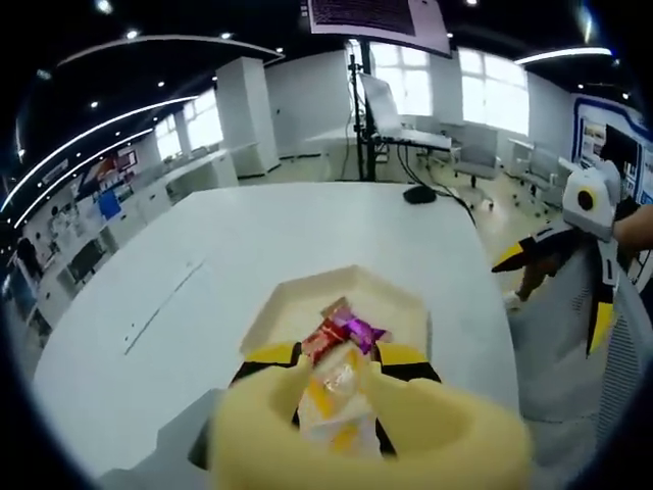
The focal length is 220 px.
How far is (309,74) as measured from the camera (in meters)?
3.385

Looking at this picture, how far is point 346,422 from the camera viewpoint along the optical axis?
159 millimetres

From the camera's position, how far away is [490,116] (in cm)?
289.2

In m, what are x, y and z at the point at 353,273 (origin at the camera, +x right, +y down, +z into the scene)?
(0.025, 0.034, 0.300)

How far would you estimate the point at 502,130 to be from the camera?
2.863 m

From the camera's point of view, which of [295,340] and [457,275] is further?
[457,275]

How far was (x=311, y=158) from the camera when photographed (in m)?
4.492

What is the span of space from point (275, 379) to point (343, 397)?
130 millimetres

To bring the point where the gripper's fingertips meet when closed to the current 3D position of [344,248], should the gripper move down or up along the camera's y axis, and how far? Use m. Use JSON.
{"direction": "up", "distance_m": 0.051}

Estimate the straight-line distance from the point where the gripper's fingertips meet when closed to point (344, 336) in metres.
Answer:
0.116

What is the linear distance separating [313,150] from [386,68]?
7.954 ft

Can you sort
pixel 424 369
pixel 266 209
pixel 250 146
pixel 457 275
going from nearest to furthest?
pixel 424 369
pixel 457 275
pixel 266 209
pixel 250 146

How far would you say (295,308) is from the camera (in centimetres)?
28.1

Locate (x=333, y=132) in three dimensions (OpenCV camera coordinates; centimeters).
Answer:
(-3.3, -142.9, 237.5)

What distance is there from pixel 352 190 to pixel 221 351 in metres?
0.540

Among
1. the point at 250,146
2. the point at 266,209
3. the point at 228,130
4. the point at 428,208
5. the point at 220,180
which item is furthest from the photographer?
the point at 228,130

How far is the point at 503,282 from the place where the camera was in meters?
1.178

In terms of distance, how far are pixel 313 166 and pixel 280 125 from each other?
5.090 feet

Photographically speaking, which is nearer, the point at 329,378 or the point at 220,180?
the point at 329,378

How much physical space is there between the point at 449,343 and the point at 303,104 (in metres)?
4.889

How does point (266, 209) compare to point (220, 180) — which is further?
point (220, 180)

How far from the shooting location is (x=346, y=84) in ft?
11.114

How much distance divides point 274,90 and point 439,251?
512.1 cm

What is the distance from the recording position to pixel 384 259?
1.164 ft

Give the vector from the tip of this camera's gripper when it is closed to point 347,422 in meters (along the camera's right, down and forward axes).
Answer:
(0.014, 0.118, 0.035)

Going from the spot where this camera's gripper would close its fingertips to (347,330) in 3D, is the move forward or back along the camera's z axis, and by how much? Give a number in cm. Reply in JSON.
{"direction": "forward", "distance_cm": 10.6}

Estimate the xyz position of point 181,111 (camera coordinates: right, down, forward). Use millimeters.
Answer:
(-4269, -3775, 3867)
